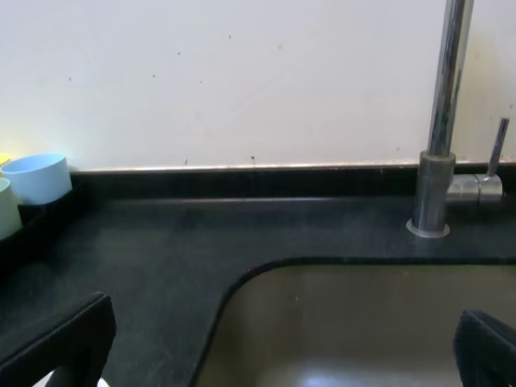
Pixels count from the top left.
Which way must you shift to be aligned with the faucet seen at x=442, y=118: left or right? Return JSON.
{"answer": "right"}
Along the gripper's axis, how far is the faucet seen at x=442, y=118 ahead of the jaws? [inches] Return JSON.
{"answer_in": 11.7}
